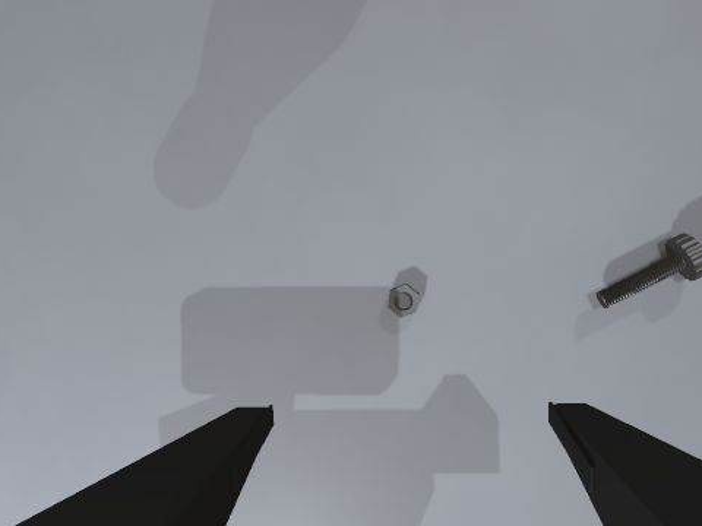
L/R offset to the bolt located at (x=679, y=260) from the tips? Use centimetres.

11.0 cm to the right.

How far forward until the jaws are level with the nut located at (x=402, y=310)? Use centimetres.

10.3 cm.

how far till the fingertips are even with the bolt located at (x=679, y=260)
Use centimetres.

9.6 cm.

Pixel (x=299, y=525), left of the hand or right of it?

Left.

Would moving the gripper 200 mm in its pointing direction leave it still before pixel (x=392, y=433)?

No.

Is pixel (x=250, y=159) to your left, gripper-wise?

Yes.

